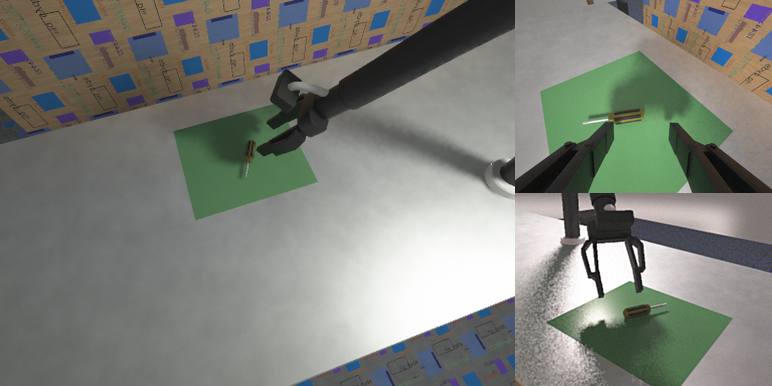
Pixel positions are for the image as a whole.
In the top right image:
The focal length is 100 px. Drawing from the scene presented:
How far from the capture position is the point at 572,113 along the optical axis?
0.579 feet

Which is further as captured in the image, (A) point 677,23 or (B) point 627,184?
(A) point 677,23

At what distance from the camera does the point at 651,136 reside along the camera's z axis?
15.4cm

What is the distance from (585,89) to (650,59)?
173mm

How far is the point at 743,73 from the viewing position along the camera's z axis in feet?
1.306

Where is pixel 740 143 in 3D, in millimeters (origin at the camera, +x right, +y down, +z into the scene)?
(147, 71, 148)

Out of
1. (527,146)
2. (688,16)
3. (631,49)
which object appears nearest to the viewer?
(527,146)

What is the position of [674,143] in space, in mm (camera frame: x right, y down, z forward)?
(32, 49, 104)

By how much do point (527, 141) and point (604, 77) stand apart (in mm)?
163

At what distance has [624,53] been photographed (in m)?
0.274

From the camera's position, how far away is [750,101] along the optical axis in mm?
187

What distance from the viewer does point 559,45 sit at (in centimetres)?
30.0

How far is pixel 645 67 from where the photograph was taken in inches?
9.53

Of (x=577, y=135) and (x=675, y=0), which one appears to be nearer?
(x=577, y=135)

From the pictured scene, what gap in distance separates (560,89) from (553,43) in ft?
0.691

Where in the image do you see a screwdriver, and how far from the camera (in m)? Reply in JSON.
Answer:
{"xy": [621, 117], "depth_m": 0.152}

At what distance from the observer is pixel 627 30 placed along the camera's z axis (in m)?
0.351

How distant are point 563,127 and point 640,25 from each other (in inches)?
15.71
